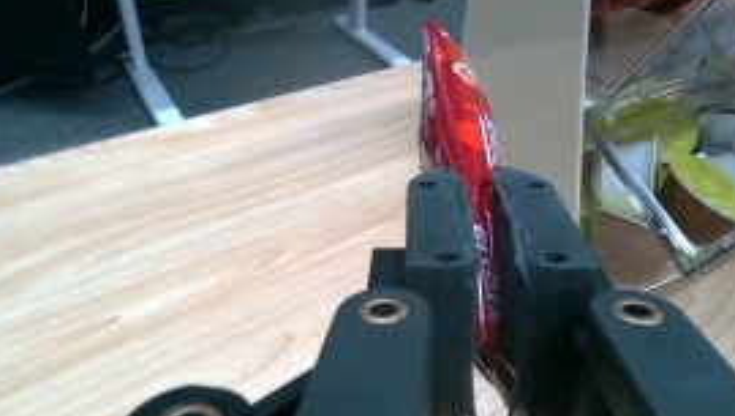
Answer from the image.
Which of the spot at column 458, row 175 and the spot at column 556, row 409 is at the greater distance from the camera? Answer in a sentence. The spot at column 458, row 175, it's more distant.
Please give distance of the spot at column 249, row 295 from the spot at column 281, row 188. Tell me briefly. Around 9.7 centimeters, point to point.
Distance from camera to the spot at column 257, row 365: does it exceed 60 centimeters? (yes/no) No
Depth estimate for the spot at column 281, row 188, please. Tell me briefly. 42.0 centimeters, roughly.
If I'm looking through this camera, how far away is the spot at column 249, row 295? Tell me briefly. Roughly 34.6 centimeters.
